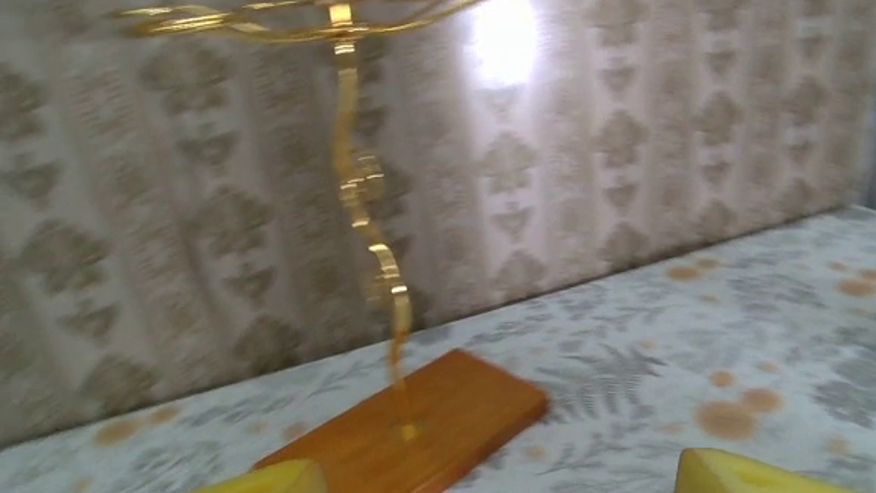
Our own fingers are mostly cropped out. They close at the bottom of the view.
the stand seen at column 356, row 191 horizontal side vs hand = left
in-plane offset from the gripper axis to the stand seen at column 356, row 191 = 93 mm to the left; 56 mm down
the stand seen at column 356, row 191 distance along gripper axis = 311 mm
